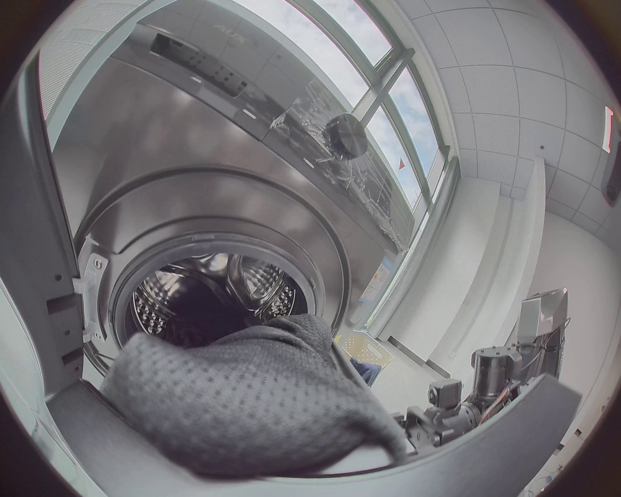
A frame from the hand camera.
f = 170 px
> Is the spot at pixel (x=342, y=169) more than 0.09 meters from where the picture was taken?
Yes.
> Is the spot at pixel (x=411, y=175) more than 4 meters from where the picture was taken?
No.
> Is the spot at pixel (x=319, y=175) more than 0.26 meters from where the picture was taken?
No.
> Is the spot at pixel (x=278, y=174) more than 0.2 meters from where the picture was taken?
No.
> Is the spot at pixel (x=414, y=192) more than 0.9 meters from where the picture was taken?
Yes.
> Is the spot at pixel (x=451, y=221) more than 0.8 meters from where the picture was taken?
Yes.
